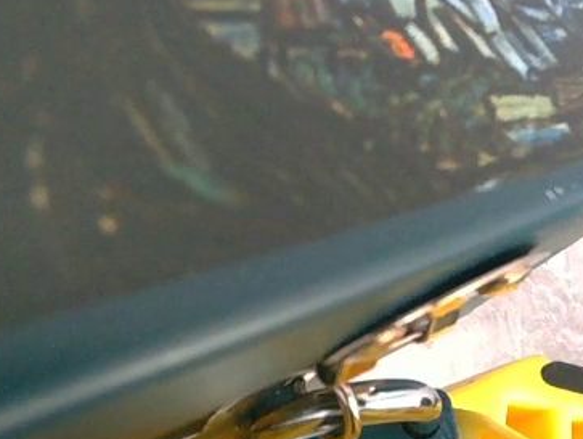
- nearer the camera, the spot at [350, 174] or the spot at [532, 311]: spot at [350, 174]
- d(the spot at [405, 2], the spot at [350, 174]) (cm): 2.7
- the spot at [405, 2] camera distance (cm): 7.3
- the spot at [542, 232] to the spot at [553, 185] dist (cm): 0.6
- depth reading for the spot at [542, 232] (cm): 7.1
- the spot at [346, 385] observed depth (cm): 7.7
- 3D distance between the spot at [529, 65] and the spot at [532, 311] (cm): 29.8
